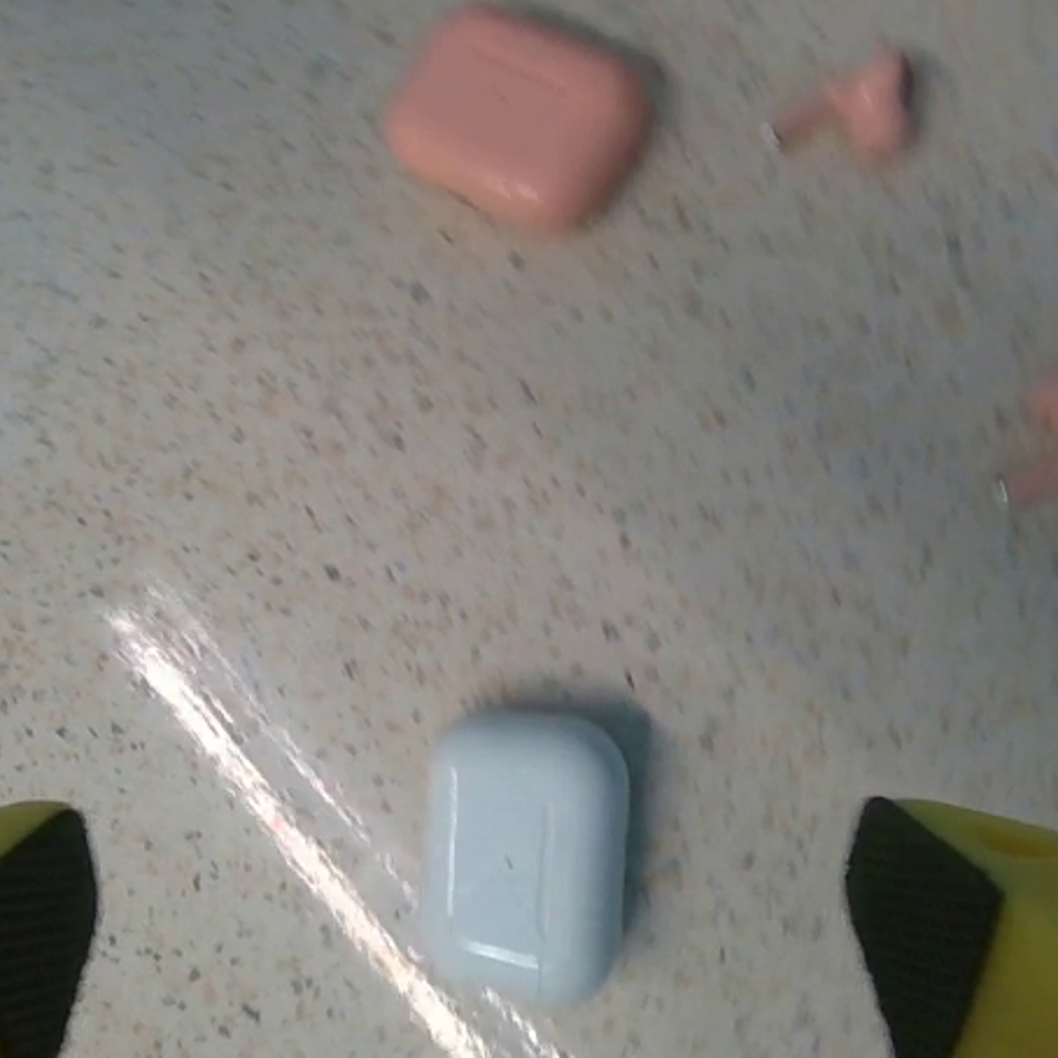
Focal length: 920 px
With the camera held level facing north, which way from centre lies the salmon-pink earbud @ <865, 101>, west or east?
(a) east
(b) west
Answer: (a) east
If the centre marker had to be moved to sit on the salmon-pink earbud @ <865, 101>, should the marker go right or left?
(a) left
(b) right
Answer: (b) right
